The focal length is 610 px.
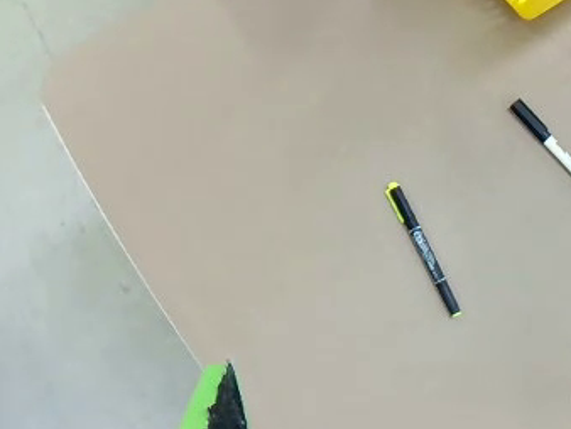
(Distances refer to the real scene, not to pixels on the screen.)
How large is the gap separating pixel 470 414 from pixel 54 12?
1.584 metres

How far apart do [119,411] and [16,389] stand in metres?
0.265

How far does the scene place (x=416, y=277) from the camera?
0.533 metres

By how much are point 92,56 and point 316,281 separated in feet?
1.041

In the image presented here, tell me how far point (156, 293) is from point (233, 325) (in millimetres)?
74

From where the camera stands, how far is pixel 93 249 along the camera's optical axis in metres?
1.437

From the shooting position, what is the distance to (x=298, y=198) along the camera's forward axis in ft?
1.811

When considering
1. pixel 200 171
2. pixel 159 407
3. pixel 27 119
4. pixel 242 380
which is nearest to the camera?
pixel 242 380

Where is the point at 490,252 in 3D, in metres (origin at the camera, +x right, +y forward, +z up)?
(0.187, 0.540, -0.036)

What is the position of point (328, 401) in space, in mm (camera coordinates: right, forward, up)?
(34, 505, -159)

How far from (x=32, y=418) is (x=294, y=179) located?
1111 mm

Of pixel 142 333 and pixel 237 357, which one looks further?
pixel 142 333

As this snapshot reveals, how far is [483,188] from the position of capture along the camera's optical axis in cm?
55.6

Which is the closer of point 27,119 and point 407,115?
point 407,115

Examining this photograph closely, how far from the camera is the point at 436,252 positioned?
53.9 centimetres

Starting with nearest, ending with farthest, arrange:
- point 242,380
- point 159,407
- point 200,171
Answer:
point 242,380
point 200,171
point 159,407

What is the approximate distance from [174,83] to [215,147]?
0.080 m

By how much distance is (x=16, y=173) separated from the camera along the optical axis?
58.36 inches

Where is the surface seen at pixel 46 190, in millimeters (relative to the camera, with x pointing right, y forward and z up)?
(-607, 1473, 55)

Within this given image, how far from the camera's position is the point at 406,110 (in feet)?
1.889

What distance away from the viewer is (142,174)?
0.557 metres

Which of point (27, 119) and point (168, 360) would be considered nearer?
point (168, 360)

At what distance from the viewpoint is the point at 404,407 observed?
503 mm
